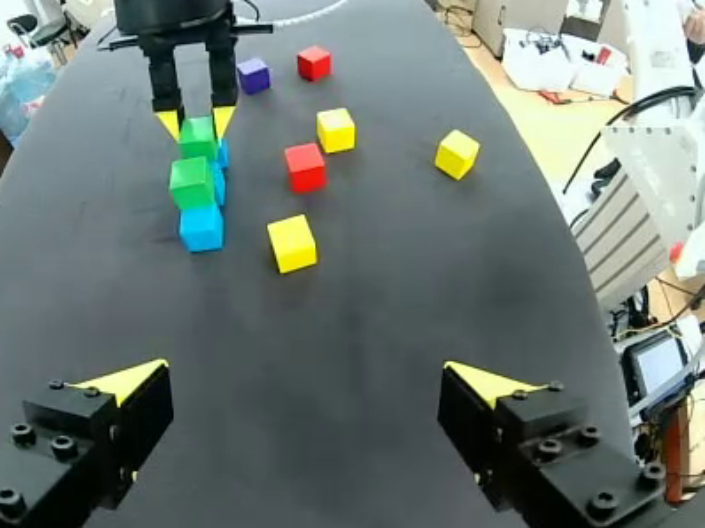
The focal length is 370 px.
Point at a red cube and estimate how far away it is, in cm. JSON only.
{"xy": [305, 160], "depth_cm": 32.8}
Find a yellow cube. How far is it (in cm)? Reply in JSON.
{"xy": [293, 241], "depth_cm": 28.5}
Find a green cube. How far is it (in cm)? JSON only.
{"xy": [190, 178], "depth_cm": 28.8}
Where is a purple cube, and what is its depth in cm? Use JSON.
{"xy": [254, 73], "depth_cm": 41.3}
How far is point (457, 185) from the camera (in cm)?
34.0
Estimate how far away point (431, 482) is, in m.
0.204
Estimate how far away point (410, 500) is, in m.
0.199
